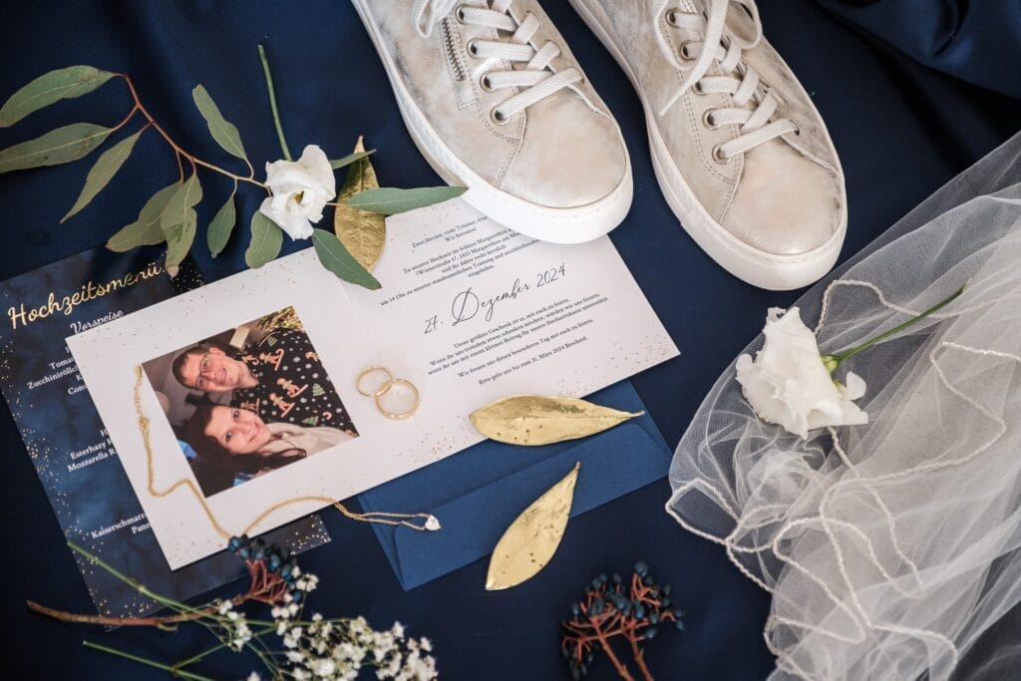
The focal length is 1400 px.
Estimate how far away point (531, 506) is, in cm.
71.5
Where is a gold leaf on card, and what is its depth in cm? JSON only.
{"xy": [544, 420], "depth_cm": 72.8}
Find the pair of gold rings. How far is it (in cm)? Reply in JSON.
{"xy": [385, 390], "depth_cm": 72.8}
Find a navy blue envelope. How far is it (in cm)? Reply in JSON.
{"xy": [511, 488], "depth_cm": 72.1}
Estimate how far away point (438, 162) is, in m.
0.770
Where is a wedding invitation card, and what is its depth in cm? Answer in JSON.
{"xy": [312, 348], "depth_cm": 73.7}
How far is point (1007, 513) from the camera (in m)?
0.634
